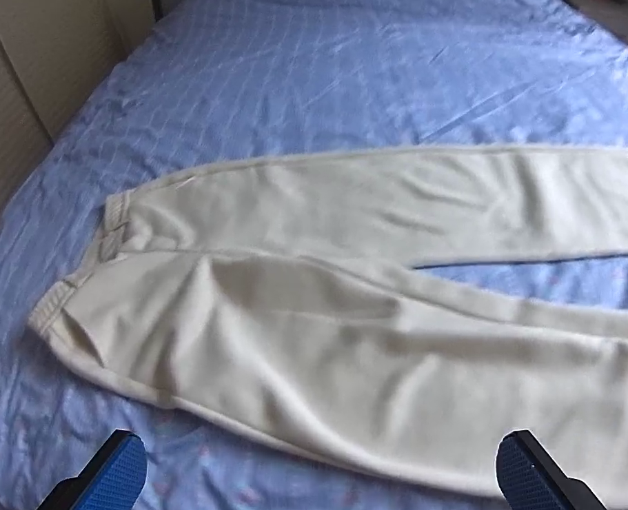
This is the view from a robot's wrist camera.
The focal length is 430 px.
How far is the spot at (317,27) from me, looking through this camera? 1110 mm
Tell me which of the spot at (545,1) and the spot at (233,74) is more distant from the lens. The spot at (545,1)
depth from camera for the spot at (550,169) 581 mm
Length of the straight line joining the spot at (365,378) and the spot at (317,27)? 1046 mm
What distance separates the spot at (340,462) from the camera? 371 mm
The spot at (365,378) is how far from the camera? 422 mm
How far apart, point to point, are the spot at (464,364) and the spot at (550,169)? 369 mm
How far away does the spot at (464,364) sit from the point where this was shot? 411 mm
